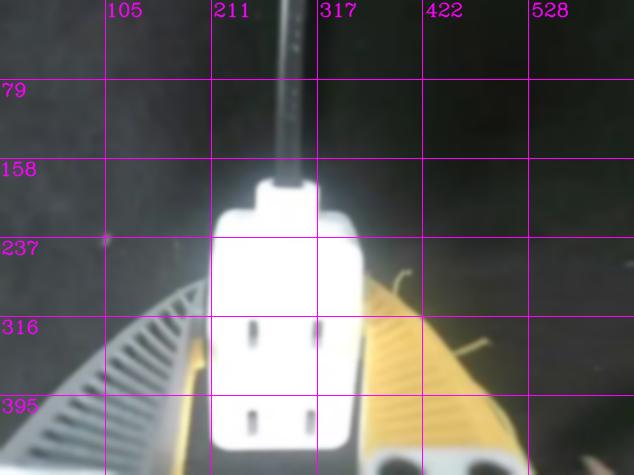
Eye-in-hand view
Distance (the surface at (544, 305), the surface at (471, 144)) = 58 mm
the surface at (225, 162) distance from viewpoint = 121 mm
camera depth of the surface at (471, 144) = 126 mm
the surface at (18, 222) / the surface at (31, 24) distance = 46 mm
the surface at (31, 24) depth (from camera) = 100 mm
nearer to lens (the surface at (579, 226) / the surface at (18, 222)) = the surface at (18, 222)
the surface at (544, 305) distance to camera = 157 mm
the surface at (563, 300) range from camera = 157 mm
